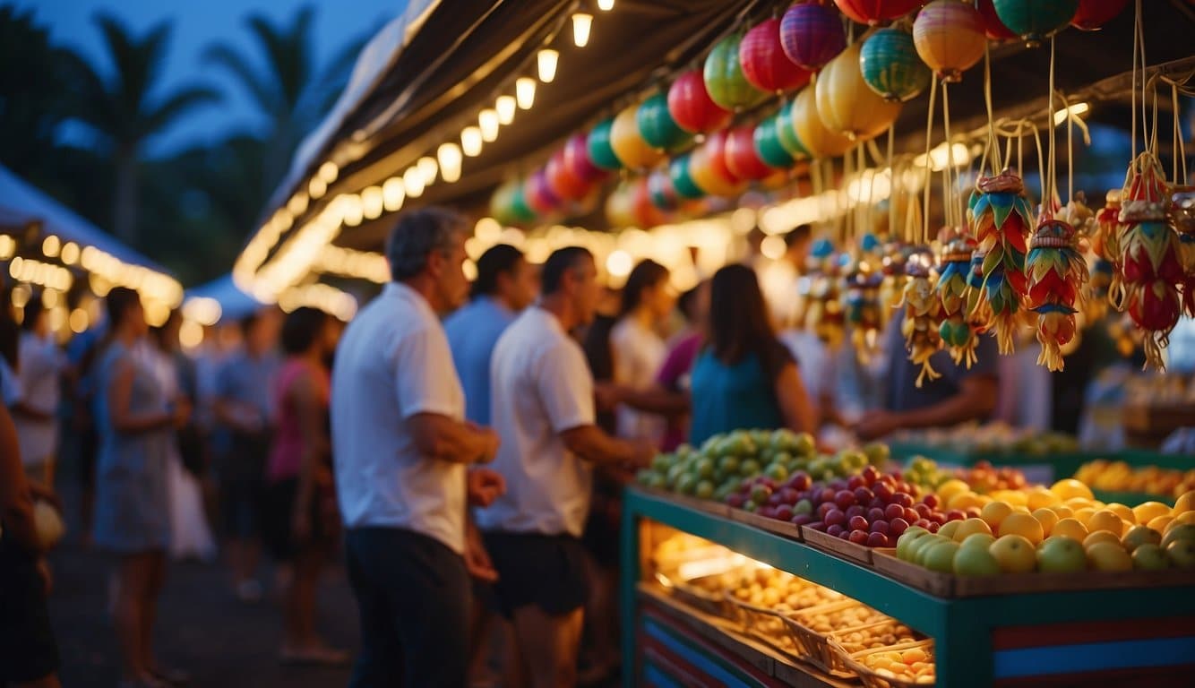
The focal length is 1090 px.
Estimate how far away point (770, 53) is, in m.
3.639
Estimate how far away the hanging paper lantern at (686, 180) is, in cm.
548.8
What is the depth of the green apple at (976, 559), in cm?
251.0
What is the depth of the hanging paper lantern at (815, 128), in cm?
384.4
